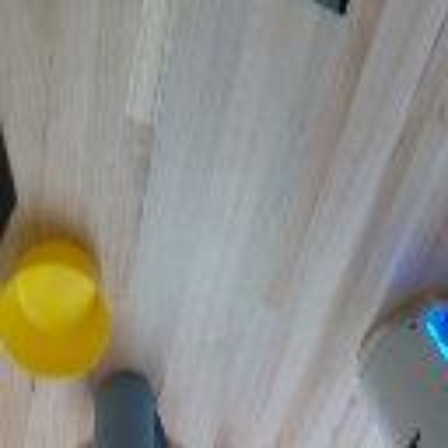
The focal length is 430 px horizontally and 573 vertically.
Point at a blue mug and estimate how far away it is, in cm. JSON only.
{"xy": [127, 418], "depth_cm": 51.8}
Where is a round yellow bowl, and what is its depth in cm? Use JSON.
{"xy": [54, 309], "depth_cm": 47.8}
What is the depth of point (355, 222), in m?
0.537
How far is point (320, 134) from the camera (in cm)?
47.5
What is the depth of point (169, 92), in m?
0.413
